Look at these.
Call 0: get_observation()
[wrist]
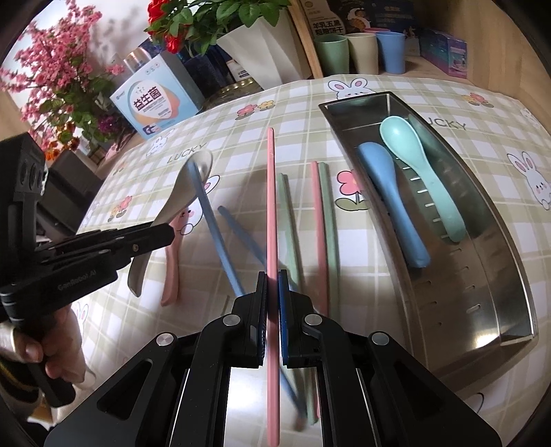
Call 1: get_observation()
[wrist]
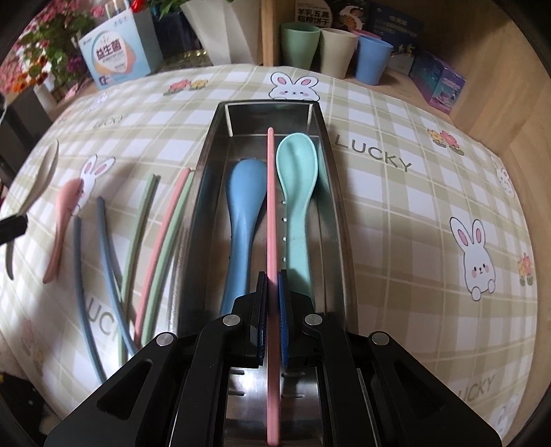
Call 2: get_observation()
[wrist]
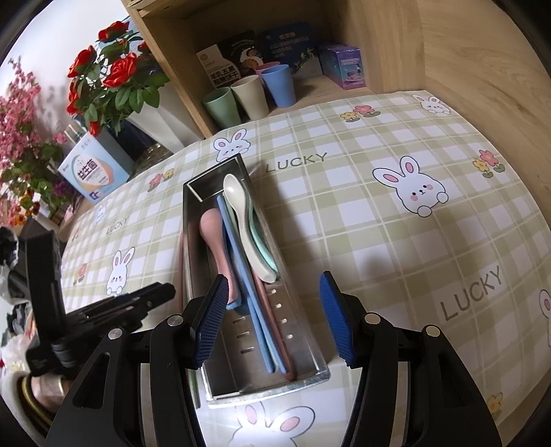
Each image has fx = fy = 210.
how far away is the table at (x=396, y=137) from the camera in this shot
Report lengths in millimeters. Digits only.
267
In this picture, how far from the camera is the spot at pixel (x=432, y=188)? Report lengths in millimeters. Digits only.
202
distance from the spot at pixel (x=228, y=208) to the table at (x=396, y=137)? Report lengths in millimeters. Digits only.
274
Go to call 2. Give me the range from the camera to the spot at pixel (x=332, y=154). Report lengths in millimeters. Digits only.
286
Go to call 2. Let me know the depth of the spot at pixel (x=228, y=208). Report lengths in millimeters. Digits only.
264
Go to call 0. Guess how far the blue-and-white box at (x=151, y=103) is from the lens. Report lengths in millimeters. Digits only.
499
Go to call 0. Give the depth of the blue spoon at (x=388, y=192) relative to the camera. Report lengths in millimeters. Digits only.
158
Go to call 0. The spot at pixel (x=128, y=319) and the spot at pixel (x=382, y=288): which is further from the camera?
spot at pixel (x=128, y=319)
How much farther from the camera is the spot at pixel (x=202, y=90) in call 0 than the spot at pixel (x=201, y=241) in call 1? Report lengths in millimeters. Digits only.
430
